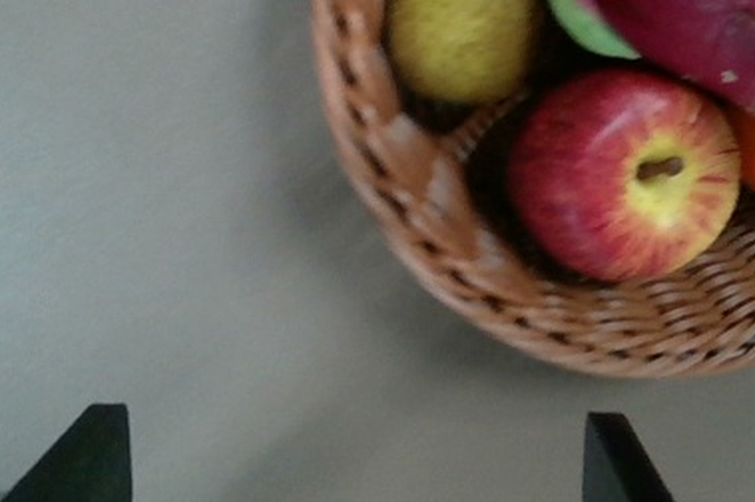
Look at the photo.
Q: What gripper opening do I need for the apple near (626, 176)?
A. 0.05 meters
B. 0.07 meters
A: B
